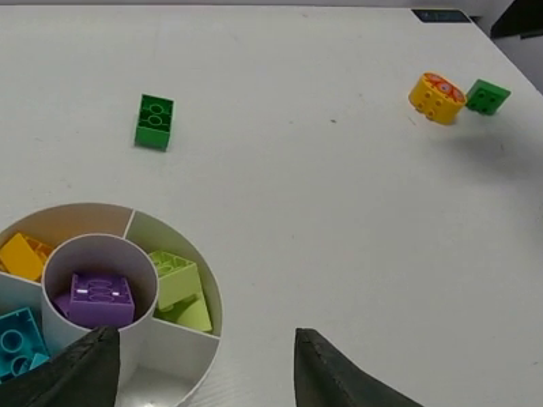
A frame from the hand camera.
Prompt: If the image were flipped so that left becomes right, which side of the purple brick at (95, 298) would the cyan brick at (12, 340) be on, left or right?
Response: Right.

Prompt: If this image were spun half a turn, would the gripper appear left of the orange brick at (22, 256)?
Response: Yes.

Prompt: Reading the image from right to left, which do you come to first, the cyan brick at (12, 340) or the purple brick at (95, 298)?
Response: The purple brick.

